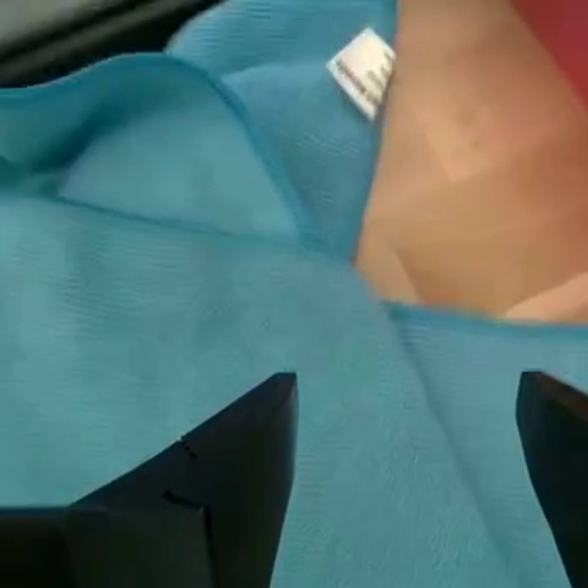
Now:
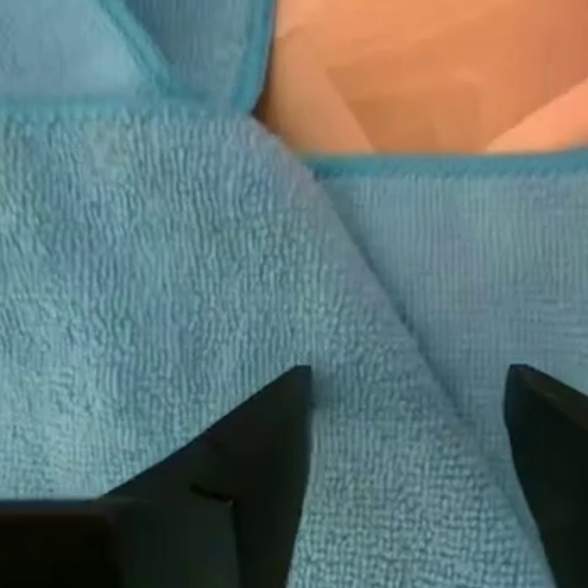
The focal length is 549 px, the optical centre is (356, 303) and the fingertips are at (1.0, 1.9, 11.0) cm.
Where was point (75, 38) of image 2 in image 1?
[245, 197]
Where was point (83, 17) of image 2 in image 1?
[259, 186]
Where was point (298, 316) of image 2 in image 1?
[369, 406]
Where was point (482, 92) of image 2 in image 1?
[496, 279]
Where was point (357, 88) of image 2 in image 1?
[414, 263]
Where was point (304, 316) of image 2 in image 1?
[373, 406]
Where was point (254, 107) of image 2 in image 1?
[352, 261]
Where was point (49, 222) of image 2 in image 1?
[208, 311]
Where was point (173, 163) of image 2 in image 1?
[299, 287]
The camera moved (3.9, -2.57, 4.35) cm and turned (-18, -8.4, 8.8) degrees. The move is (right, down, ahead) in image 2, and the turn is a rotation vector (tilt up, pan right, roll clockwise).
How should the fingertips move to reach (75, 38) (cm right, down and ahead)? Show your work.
Same point in image 1: (245, 197)
Lens distortion: small
With the camera's turn undone = (245, 197) rotated by (18, 8.4, -8.8) degrees = (289, 20)
Disparity in x = 289 - 75 = 214 px
Pixels from centre = 289 - 356 = -67 px
Depth = (focal length * move right - pixels from centre * move ahead) / disparity = (549 * 3.9 - (-67) * 4.35) / 214 = (2141.1 - (-291.45)) / 214 = 2432.55 / 214 = 11.4 cm
Right of the camera = (x - centre x) * depth / focal length = (75 - 356) * 11.4 / 549 = -5.8 cm
Down from the camera = (y - centre y) * depth / focal length = (38 - 303) * 11.4 / 549 = -5.5 cm
Offset = (right, down, depth) - fingertips = (-5.8, -5.5, 11.4) - (1.0, 1.9, 11.0) = (-6.8, -7.4, 0.4) cm
If I closed now, would that point be between the fingertips? no
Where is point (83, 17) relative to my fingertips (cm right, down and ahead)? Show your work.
Same point in image 1: (259, 186)
Lens distortion: small
With the camera's turn undone = (259, 186) rotated by (18, 8.4, -8.8) degrees = (301, 3)
Disparity in x = 301 - 83 = 218 px
Pixels from centre = 301 - 356 = -55 px
Depth = (focal length * move right - pixels from centre * move ahead) / disparity = (549 * 3.9 - (-55) * 4.35) / 218 = (2141.1 - (-239.25)) / 218 = 2380.35 / 218 = 10.9 cm
Right of the camera = (x - centre x) * depth / focal length = (83 - 356) * 10.9 / 549 = -5.4 cm
Down from the camera = (y - centre y) * depth / focal length = (17 - 303) * 10.9 / 549 = -5.7 cm
Offset = (right, down, depth) - fingertips = (-5.4, -5.7, 10.9) - (1.0, 1.9, 11.0) = (-6.4, -7.6, -0.1) cm
If I closed now, would that point be between the fingertips? no
